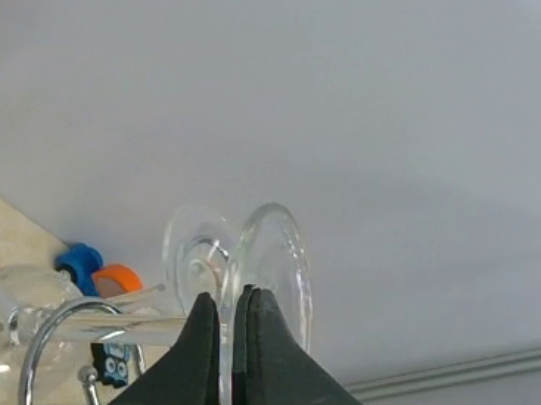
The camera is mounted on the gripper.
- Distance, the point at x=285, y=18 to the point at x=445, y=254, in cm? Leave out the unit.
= 43.4
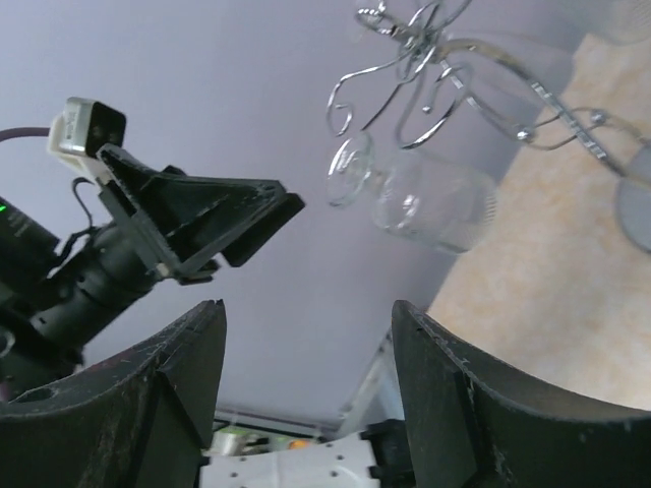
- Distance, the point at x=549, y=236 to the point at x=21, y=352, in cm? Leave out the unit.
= 56.7
